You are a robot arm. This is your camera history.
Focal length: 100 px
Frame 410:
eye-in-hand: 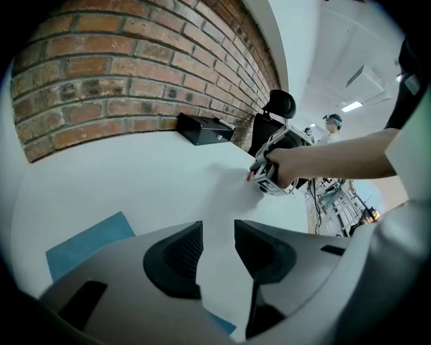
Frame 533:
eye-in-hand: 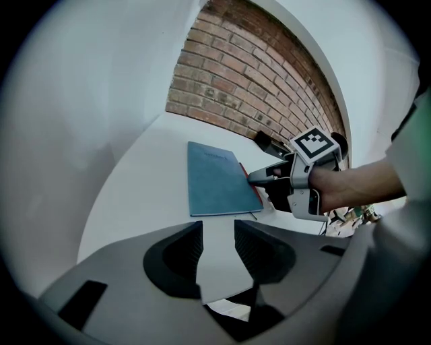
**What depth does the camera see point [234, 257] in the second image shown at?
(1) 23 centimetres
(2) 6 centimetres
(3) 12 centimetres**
(3)

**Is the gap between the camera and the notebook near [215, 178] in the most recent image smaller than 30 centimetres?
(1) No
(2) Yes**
(2)

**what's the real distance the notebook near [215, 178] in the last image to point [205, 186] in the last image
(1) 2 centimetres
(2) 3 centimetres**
(2)

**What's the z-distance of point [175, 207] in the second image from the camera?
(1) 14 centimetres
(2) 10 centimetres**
(1)

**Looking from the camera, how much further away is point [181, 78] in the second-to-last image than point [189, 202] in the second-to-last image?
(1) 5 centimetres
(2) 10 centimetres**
(2)

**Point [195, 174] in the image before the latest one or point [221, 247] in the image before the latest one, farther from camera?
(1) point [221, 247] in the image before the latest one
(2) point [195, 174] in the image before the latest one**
(2)

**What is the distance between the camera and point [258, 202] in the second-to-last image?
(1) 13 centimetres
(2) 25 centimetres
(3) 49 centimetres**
(2)

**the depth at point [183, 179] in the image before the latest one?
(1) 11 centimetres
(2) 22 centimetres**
(2)

